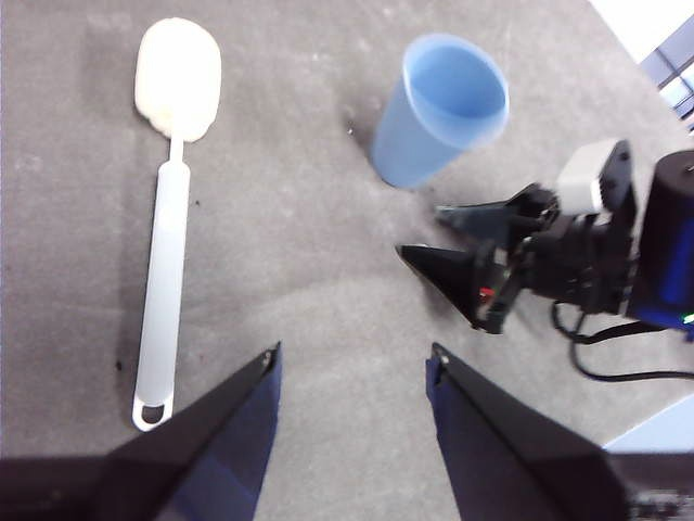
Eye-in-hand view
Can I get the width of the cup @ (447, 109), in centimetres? 8.3 centimetres or so.
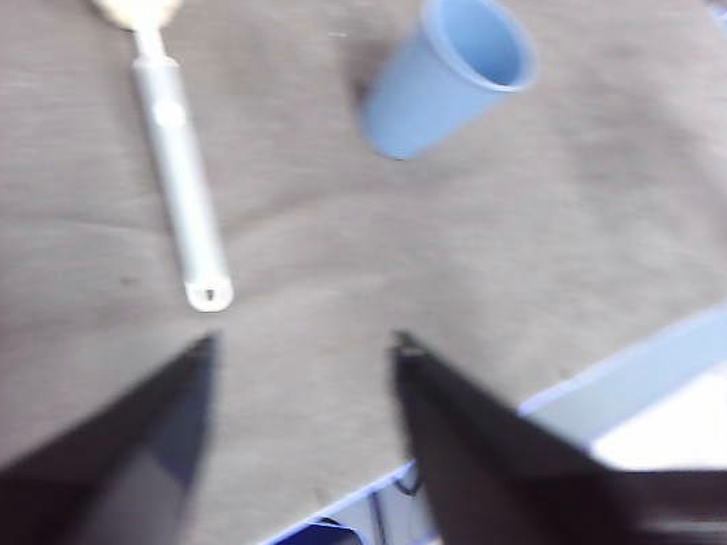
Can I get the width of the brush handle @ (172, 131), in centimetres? 2.6 centimetres or so.
